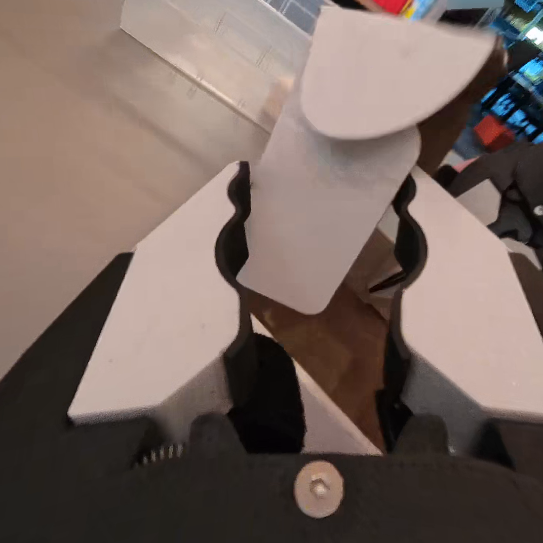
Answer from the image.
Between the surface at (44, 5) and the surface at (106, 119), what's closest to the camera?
surface at (106, 119)
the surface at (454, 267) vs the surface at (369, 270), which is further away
surface at (369, 270)
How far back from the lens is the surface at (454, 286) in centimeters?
8.0
